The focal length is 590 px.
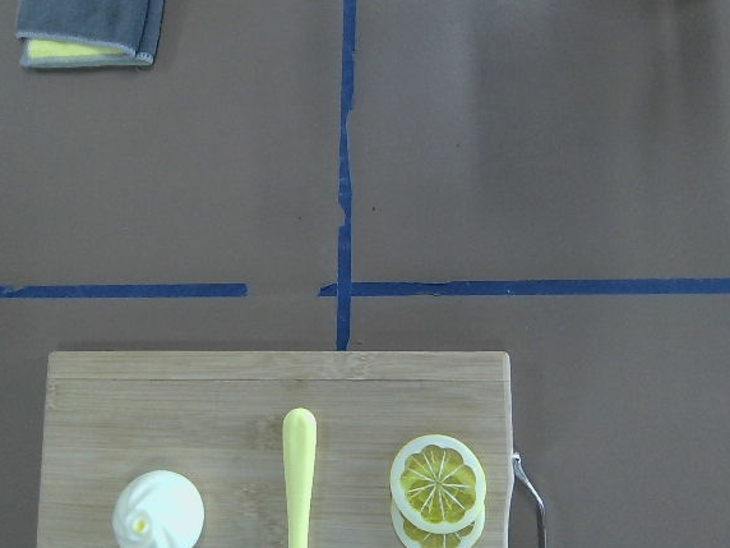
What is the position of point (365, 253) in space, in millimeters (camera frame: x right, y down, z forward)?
(0, -15, 419)

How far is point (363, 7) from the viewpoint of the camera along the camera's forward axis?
0.440m

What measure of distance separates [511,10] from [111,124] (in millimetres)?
317

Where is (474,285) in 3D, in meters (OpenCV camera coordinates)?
(0.075, 0.008, 0.403)

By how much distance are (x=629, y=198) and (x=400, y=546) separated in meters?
0.271

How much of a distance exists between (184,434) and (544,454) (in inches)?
9.54

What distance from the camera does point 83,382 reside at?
42.8 centimetres

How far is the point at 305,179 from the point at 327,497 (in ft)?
0.725

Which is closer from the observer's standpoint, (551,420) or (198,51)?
(551,420)

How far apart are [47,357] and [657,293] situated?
44.1cm

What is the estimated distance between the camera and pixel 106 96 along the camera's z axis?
0.469 m

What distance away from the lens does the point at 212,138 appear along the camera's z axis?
17.69 inches

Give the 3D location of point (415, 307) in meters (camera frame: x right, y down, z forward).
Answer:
(0.035, 0.023, 0.409)

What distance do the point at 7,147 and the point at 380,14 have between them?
320 millimetres

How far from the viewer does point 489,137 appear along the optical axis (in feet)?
1.355

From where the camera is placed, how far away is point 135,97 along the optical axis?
46.5cm

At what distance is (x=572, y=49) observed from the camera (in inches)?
16.14

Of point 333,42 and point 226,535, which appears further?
point 333,42

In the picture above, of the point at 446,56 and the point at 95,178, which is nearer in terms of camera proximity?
the point at 446,56

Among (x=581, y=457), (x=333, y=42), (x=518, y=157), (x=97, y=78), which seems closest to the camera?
(x=581, y=457)

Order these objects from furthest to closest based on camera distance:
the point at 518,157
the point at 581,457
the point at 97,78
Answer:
the point at 97,78 > the point at 518,157 > the point at 581,457

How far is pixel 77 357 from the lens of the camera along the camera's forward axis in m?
0.431

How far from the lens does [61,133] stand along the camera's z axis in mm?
472
